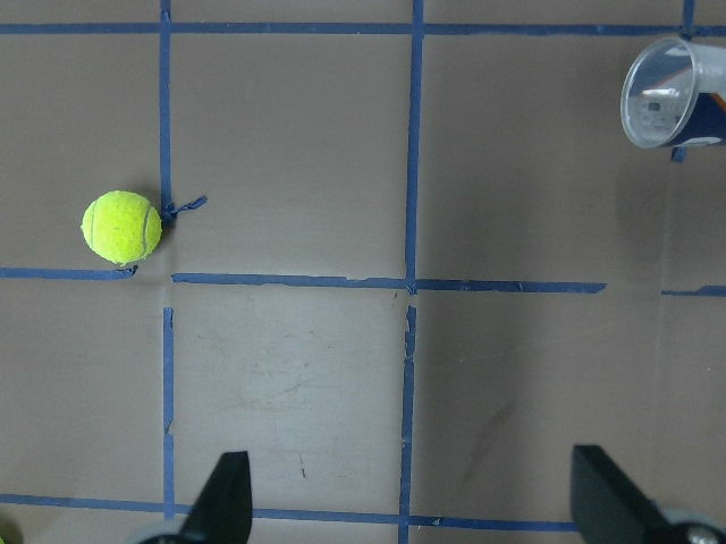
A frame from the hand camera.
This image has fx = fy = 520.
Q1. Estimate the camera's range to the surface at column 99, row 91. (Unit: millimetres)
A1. 506 millimetres

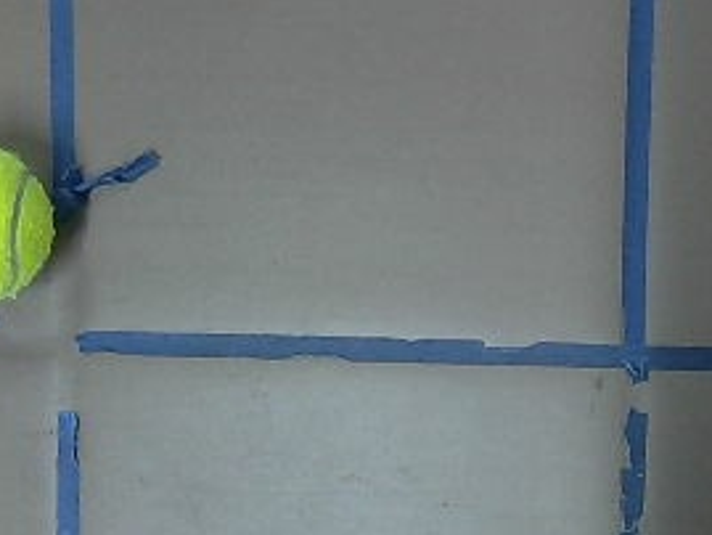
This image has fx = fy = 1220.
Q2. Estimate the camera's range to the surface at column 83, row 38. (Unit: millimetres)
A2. 535 millimetres

